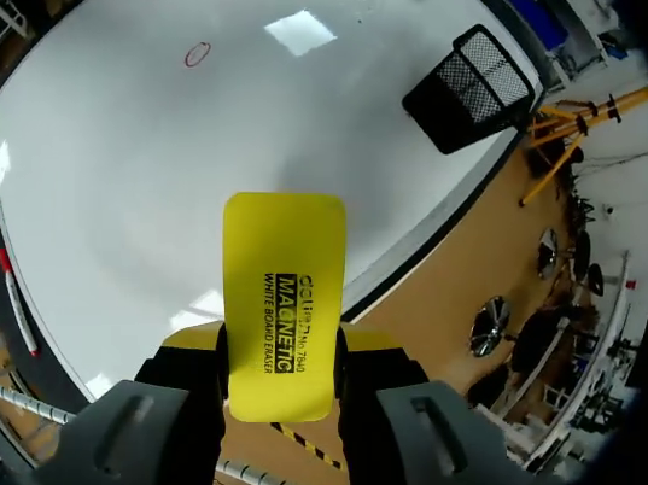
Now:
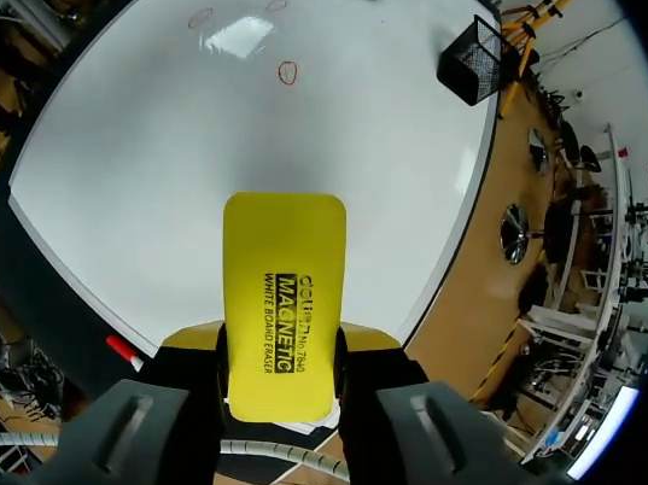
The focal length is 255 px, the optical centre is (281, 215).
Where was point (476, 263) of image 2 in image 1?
hidden
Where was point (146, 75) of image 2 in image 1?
[98, 38]
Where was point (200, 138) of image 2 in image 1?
[97, 105]
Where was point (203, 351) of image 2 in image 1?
on the gripper
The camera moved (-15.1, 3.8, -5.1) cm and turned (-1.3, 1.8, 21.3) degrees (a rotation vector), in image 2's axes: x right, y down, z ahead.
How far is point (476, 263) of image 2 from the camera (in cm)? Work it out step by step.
Same point in image 1: hidden, so can't triangulate
Estimated depth: about 26.0 cm
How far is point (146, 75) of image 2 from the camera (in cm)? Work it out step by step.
Same point in image 1: (98, 38)
Lens distortion: too large to triangulate
Estimated depth: about 24.4 cm
